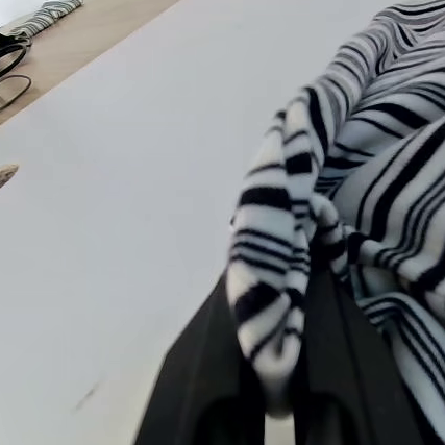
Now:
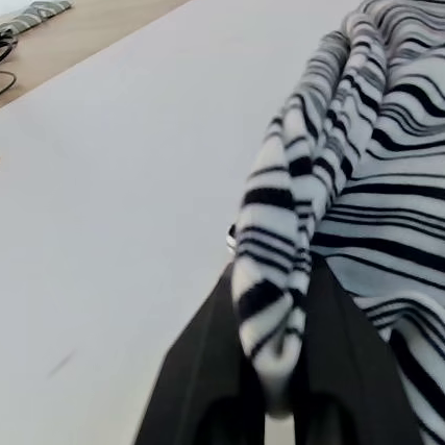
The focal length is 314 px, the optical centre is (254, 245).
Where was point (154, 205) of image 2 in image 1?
[164, 200]
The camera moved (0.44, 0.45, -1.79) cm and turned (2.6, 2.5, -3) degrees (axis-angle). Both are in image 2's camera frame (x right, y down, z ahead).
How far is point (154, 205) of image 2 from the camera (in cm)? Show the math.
In image 1: (164, 200)
Lens distortion: small
With the camera's turn undone = (164, 200) rotated by (-2.6, -2.5, 3) degrees = (152, 209)
Disparity in y = 209 - 205 = 4 px, too small to triangulate
Depth ≈ 19.8 cm
